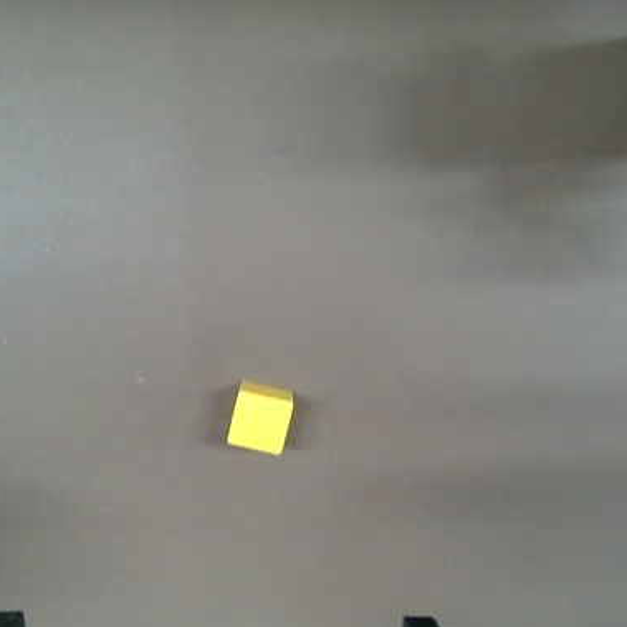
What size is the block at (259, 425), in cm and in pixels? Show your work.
Actual span ≈ 6.0 cm
Edge pixels: (254, 450), (268, 386)
Span in the image = √((268 − 254)² + (450 − 386)²) = 66 px
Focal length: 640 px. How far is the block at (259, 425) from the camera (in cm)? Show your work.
Distance from the camera = focal length × actual span ÷ span in the image = 640 × 6.0 ÷ 66 = 58.2 cm
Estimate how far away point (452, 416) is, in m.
0.612
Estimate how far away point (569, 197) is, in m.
0.567
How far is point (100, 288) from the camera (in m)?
0.594
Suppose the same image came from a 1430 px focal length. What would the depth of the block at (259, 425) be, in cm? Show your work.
Distance from the camera = focal length × actual span ÷ span in the image = 1430 × 6.0 ÷ 66 = 130.0 cm
